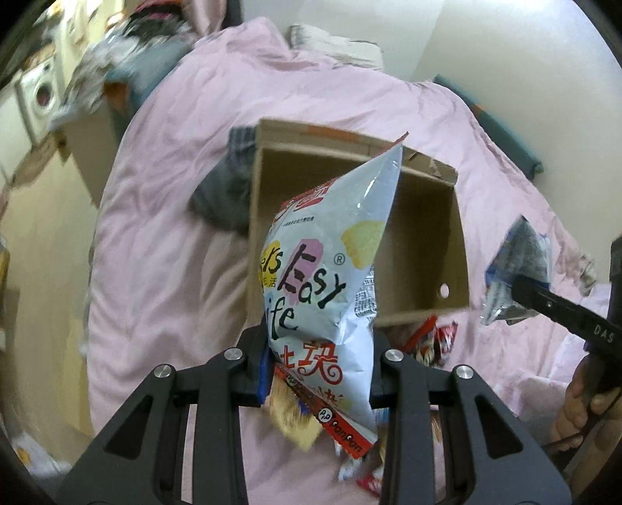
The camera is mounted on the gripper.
Identify the one closer to the camera: the spot at 488,307 or the white chip bag at pixel 326,272.
white chip bag at pixel 326,272
Identify the one closer to the camera: the spot at 372,89 or the spot at 399,259.
spot at 399,259
Identify the one closer to the camera: the spot at 328,225 or the spot at 499,357.
spot at 328,225
Identify the one closer to the camera: the spot at 338,369 or the spot at 299,427.
spot at 338,369
